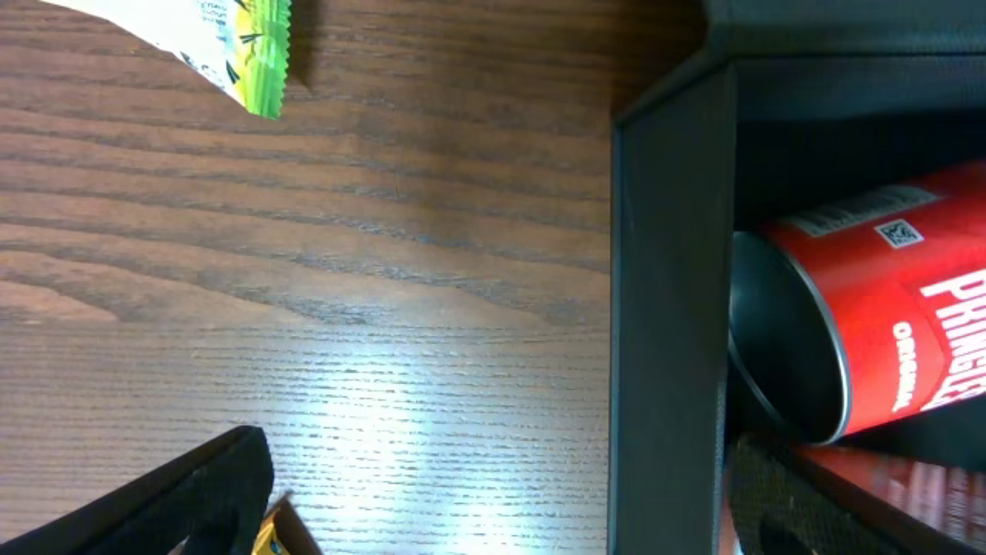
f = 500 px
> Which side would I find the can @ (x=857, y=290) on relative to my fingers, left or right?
Right, judging by the image.
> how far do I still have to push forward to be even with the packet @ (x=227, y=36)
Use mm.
88 mm ahead.
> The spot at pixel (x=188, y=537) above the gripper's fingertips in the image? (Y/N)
N.
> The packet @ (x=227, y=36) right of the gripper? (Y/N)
N.
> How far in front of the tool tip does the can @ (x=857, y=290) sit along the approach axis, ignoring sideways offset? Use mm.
Roughly 41 mm.
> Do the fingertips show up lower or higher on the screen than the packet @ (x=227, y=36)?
The fingertips are lower in the photo.
